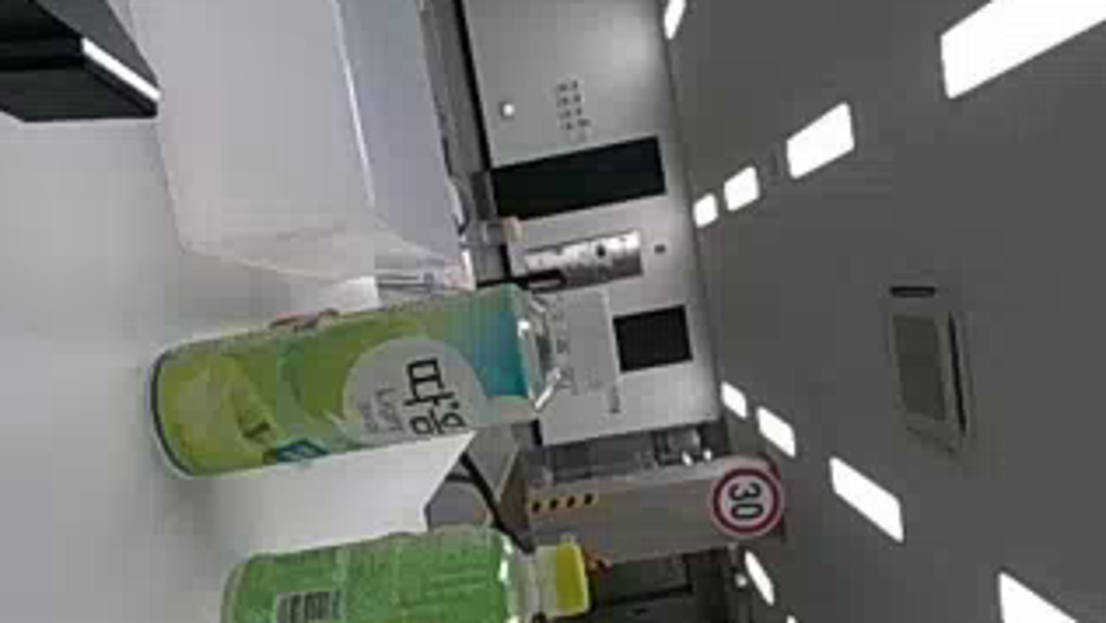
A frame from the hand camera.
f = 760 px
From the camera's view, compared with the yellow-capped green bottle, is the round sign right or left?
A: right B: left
A
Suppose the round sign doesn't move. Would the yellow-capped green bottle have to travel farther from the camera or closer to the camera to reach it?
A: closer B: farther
B
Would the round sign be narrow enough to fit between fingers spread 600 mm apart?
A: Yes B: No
A
